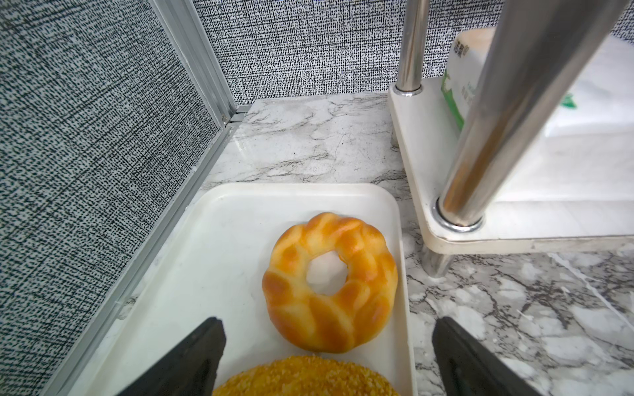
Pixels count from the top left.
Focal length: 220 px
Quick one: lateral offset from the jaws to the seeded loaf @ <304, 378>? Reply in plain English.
From here, 1.0 cm to the left.
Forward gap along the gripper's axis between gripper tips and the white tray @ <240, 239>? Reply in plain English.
12.1 cm more.
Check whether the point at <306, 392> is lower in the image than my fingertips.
Yes.
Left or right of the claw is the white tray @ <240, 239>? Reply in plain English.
Left!
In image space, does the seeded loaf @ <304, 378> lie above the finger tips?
No.
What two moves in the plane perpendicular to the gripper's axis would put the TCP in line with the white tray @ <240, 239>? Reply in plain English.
You'd move 8.4 cm to the left and 4.5 cm down.
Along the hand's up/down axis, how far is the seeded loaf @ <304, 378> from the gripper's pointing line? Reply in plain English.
4.6 cm down.
